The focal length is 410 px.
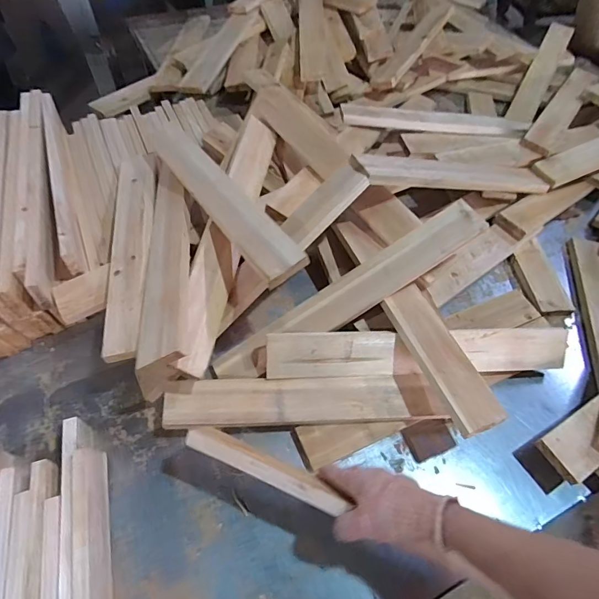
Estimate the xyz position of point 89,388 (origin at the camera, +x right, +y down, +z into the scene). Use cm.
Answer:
(-34.7, 14.6, 67.1)

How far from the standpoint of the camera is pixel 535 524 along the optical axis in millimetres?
595

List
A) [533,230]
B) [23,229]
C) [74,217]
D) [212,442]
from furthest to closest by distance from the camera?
[533,230] > [74,217] > [23,229] > [212,442]

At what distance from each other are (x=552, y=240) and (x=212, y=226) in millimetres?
764

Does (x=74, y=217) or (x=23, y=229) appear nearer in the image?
(x=23, y=229)

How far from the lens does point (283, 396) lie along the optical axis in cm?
62.8

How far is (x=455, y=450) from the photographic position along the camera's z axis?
0.651 m

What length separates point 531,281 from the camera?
2.752 ft

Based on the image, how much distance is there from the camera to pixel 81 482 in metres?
0.516

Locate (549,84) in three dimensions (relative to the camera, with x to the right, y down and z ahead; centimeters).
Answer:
(78.3, -67.4, 127.5)

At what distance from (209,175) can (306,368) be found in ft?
1.217

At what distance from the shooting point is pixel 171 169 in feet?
2.554

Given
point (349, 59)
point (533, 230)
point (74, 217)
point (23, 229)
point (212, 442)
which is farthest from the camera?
point (349, 59)

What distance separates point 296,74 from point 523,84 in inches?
28.77

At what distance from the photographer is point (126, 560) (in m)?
0.539

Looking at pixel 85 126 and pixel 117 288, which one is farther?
pixel 85 126

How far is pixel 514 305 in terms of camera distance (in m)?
0.820

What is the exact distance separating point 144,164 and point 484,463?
852mm

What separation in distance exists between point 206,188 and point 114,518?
0.519 m

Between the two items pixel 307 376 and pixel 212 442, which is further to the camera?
pixel 307 376

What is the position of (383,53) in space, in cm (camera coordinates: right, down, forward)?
(23.6, -69.2, 114.5)

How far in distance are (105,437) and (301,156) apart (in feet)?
2.062

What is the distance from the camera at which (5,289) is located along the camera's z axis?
617 millimetres
